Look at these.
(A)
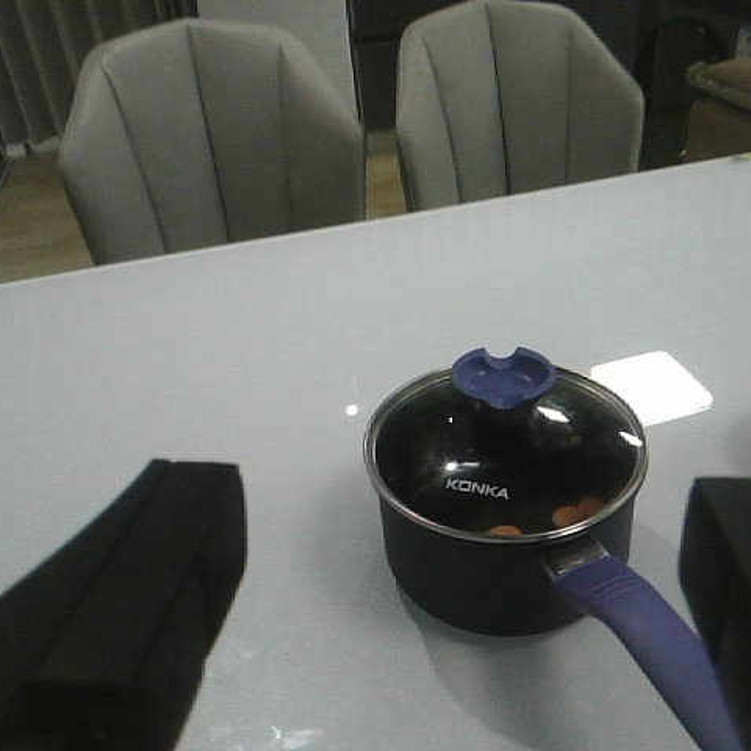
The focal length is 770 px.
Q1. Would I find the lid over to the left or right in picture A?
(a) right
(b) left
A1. a

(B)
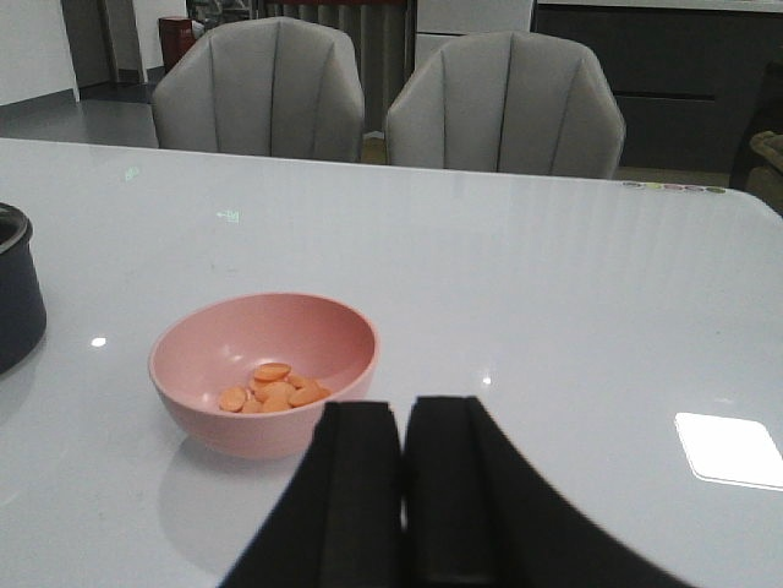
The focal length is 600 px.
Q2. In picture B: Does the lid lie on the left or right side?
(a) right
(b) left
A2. b

